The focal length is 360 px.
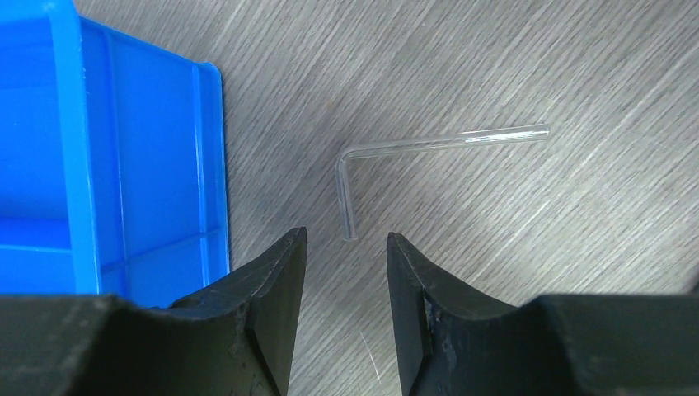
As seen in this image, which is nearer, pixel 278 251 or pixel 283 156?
pixel 278 251

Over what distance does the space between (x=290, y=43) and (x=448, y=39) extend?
0.253 ft

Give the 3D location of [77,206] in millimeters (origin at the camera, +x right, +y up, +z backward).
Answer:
(-86, -2, -111)

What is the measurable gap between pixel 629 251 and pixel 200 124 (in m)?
0.204

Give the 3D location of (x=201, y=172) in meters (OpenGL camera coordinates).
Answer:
(-0.073, 0.013, -0.174)

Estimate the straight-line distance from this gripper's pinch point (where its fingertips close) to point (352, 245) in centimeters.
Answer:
3.5

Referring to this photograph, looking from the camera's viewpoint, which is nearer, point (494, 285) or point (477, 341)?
point (477, 341)

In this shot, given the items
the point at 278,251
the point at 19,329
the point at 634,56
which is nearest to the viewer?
the point at 19,329

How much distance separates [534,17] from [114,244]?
191 millimetres

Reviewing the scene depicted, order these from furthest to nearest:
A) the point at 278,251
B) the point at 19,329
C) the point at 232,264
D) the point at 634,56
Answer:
the point at 232,264 → the point at 634,56 → the point at 278,251 → the point at 19,329

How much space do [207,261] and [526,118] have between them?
6.54 inches

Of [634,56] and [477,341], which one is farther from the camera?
[634,56]

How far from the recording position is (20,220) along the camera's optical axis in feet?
0.702

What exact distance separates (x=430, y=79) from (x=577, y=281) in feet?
0.377

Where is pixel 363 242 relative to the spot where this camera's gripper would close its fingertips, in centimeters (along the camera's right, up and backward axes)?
(0.9, -0.5, -3.2)

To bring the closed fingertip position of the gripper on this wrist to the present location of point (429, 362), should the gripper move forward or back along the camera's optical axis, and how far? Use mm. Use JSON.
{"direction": "back", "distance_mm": 81}

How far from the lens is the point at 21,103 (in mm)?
212

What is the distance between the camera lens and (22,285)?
23.2 cm

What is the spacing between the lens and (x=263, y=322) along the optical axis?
0.077m

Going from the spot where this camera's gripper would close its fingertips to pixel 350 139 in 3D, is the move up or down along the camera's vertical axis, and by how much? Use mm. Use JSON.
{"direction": "up", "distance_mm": 47}

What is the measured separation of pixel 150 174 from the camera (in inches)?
5.58

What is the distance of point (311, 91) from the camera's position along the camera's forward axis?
179mm

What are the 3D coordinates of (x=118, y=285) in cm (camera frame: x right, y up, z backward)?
(-8.3, -3.1, -12.6)

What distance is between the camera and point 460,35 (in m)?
0.161

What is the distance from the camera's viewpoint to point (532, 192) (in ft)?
0.532

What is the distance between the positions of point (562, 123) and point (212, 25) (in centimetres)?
17.9

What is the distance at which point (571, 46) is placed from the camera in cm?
15.2
